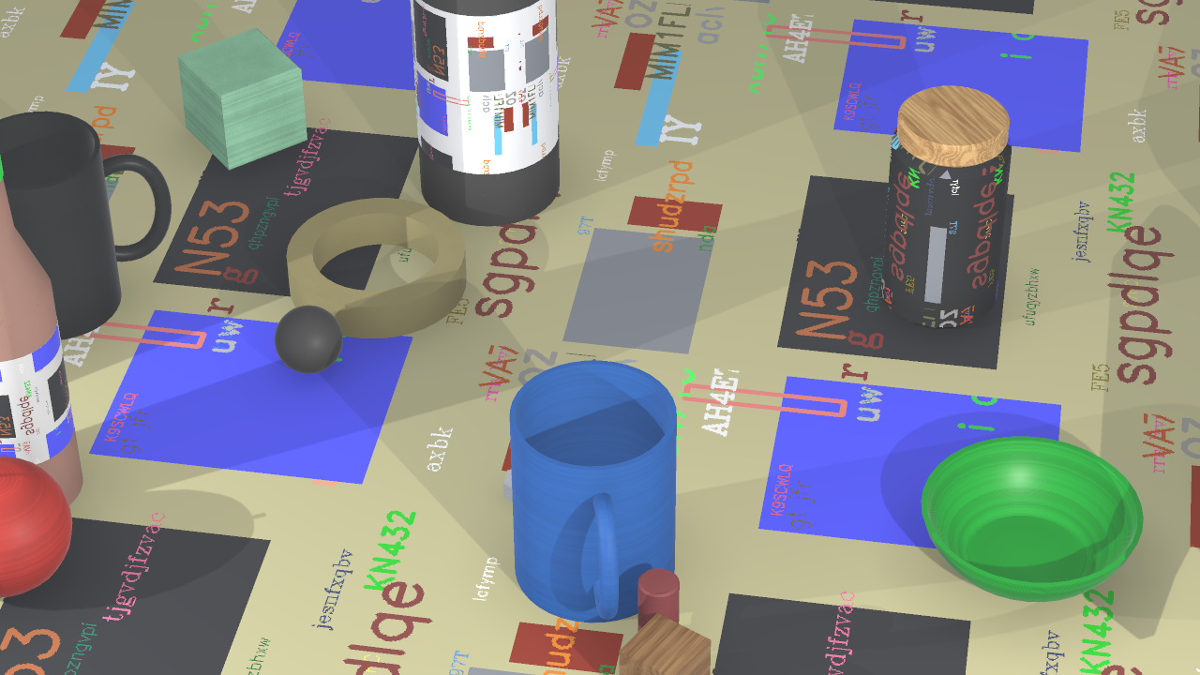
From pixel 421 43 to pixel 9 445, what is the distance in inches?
14.26

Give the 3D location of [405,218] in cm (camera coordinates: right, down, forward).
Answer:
(-11.9, -7.2, 177.3)

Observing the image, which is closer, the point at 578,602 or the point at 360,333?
the point at 578,602

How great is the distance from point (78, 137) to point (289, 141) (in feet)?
0.62

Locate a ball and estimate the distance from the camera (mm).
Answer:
(308, 339), 1669 mm

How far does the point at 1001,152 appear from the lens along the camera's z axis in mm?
1659

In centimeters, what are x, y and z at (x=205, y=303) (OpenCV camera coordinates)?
(-23.7, -2.1, 174.7)

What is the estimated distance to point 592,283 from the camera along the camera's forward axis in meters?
1.76

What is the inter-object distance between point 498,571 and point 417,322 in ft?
0.69

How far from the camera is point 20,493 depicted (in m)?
1.52

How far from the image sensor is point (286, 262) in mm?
1777

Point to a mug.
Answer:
(592, 509)

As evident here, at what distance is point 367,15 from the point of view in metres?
1.99

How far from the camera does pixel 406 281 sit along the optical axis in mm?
1762

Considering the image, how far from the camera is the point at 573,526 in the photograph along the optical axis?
1493 millimetres

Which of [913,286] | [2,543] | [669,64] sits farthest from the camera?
[669,64]

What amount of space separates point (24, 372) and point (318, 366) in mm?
200

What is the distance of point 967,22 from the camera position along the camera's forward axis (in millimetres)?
1977

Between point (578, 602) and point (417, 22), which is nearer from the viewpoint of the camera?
point (578, 602)
